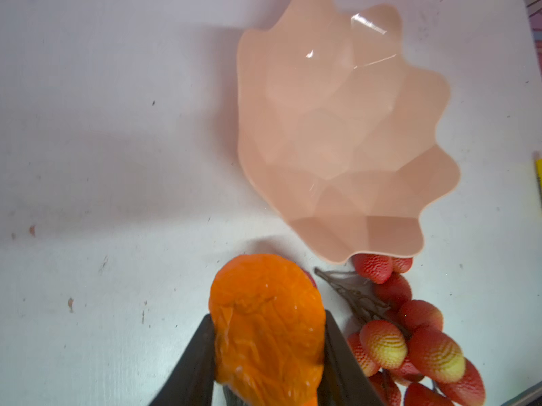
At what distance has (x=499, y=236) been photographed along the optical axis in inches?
14.95

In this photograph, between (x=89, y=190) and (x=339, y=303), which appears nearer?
(x=89, y=190)

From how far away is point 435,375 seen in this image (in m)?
0.19

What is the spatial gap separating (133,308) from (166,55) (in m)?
0.23

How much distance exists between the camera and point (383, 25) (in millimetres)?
250

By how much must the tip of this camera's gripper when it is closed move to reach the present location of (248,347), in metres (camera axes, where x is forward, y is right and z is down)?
(-0.022, -0.001, -0.006)

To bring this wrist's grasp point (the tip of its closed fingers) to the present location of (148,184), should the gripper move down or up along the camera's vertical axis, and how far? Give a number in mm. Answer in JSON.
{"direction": "up", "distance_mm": 66}

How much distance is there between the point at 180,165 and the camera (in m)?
0.22

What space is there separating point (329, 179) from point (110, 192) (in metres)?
0.22

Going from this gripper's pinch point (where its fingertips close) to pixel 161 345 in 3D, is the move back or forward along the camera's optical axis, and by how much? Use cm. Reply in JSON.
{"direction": "forward", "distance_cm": 10.3}

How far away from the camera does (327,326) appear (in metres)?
0.08

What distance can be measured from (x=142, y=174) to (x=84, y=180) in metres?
0.05

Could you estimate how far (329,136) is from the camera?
0.911 ft

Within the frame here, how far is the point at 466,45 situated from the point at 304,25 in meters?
0.36

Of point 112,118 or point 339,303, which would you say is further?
point 339,303

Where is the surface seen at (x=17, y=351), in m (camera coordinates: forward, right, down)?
(0.163, -0.194, 0.106)

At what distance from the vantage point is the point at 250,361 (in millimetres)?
72

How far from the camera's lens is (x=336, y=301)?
10.43 inches

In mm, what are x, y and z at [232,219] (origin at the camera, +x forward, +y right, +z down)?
(231, -40, 15)

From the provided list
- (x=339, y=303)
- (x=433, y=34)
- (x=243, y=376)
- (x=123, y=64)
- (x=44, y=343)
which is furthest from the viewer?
(x=433, y=34)

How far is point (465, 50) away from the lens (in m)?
0.40

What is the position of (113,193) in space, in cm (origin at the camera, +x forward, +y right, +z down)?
(19.5, -14.1, -0.9)

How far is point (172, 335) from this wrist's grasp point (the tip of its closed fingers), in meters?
0.15

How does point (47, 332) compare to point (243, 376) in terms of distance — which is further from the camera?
point (47, 332)

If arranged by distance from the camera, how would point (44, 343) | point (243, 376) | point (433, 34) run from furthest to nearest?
point (433, 34)
point (44, 343)
point (243, 376)

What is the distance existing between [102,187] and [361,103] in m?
0.29

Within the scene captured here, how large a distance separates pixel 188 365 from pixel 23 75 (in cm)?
26.2
